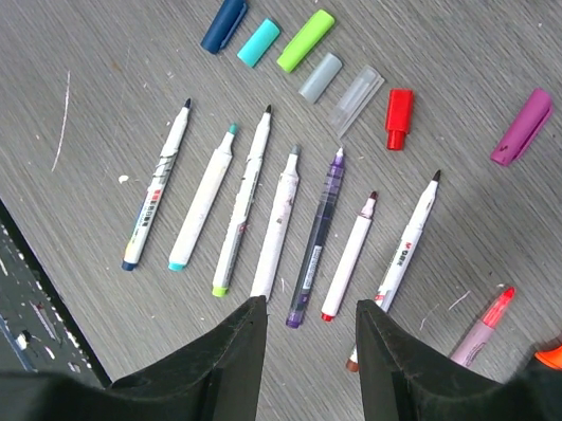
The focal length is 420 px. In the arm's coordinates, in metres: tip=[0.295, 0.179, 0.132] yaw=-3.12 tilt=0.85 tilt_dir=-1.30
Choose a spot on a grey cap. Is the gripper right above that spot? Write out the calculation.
Grey cap: at (329, 67)
Where the gripper would land: (364, 275)
Gap right in the image ≈ -0.020 m
Gap up in the image ≈ 0.128 m
Image right, in the arm's axes = (cos(yaw), sin(yaw)) = (cos(-3.12), sin(-3.12)) = (-1.000, -0.022)
Image up, in the arm's axes = (-sin(yaw), cos(yaw)) = (0.022, -1.000)
Move = gap right × image right + gap up × image up = -0.020 × (-1.000, -0.022) + 0.128 × (0.022, -1.000) = (0.023, -0.128) m
New position = tip + move = (0.295, 0.179) + (0.023, -0.128) = (0.318, 0.051) m
Length of the move = √(0.023² + (-0.128)²) = 0.130 m
Lined up (within 0.02 m)? 0.130 ≥ 0.02, so no
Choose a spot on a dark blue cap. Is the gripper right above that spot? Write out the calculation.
Dark blue cap: at (214, 46)
Where the gripper would land: (364, 275)
Gap right in the image ≈ -0.100 m
Gap up in the image ≈ 0.152 m
Image right, in the arm's axes = (cos(yaw), sin(yaw)) = (cos(-3.12), sin(-3.12)) = (-1.000, -0.022)
Image up, in the arm's axes = (-sin(yaw), cos(yaw)) = (0.022, -1.000)
Move = gap right × image right + gap up × image up = -0.100 × (-1.000, -0.022) + 0.152 × (0.022, -1.000) = (0.103, -0.150) m
New position = tip + move = (0.295, 0.179) + (0.103, -0.150) = (0.398, 0.029) m
Length of the move = √(0.103² + (-0.150)²) = 0.182 m
Lined up (within 0.02 m)? 0.182 ≥ 0.02, so no
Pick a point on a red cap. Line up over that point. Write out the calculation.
Red cap: at (400, 104)
Where the gripper would land: (364, 275)
Gap right in the image ≈ 0.023 m
Gap up in the image ≈ 0.102 m
Image right, in the arm's axes = (cos(yaw), sin(yaw)) = (cos(-3.12), sin(-3.12)) = (-1.000, -0.022)
Image up, in the arm's axes = (-sin(yaw), cos(yaw)) = (0.022, -1.000)
Move = gap right × image right + gap up × image up = 0.023 × (-1.000, -0.022) + 0.102 × (0.022, -1.000) = (-0.021, -0.103) m
New position = tip + move = (0.295, 0.179) + (-0.021, -0.103) = (0.274, 0.076) m
Length of the move = √((-0.021)² + (-0.103)²) = 0.105 m
Lined up to begin with (within 0.02 m)? 0.105 ≥ 0.02, so no
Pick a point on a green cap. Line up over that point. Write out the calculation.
Green cap: at (320, 22)
Where the gripper would land: (364, 275)
Gap right in the image ≈ -0.025 m
Gap up in the image ≈ 0.155 m
Image right, in the arm's axes = (cos(yaw), sin(yaw)) = (cos(-3.12), sin(-3.12)) = (-1.000, -0.022)
Image up, in the arm's axes = (-sin(yaw), cos(yaw)) = (0.022, -1.000)
Move = gap right × image right + gap up × image up = -0.025 × (-1.000, -0.022) + 0.155 × (0.022, -1.000) = (0.028, -0.154) m
New position = tip + move = (0.295, 0.179) + (0.028, -0.154) = (0.323, 0.025) m
Length of the move = √(0.028² + (-0.154)²) = 0.157 m
Lined up to begin with (within 0.02 m)? 0.157 ≥ 0.02, so no
